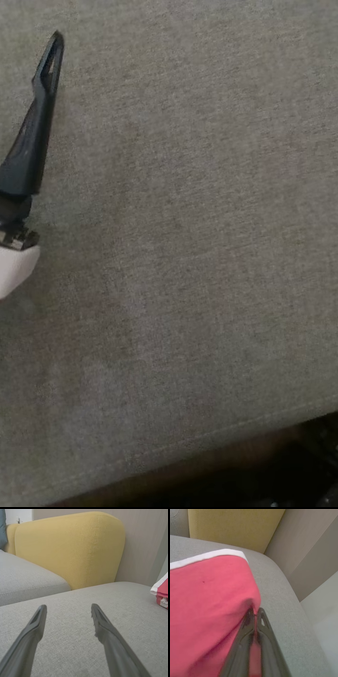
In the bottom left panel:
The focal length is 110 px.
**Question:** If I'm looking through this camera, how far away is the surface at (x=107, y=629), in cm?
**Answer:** It's about 7.7 cm away.

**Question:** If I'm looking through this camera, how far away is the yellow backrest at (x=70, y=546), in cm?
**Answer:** It's about 61.2 cm away.

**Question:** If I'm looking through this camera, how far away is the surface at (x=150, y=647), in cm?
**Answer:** It's about 18.2 cm away.

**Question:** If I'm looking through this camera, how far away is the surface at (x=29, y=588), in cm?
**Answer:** It's about 43.3 cm away.

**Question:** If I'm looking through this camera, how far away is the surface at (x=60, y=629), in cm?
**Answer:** It's about 18.2 cm away.

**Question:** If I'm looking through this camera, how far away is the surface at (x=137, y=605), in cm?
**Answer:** It's about 32.0 cm away.

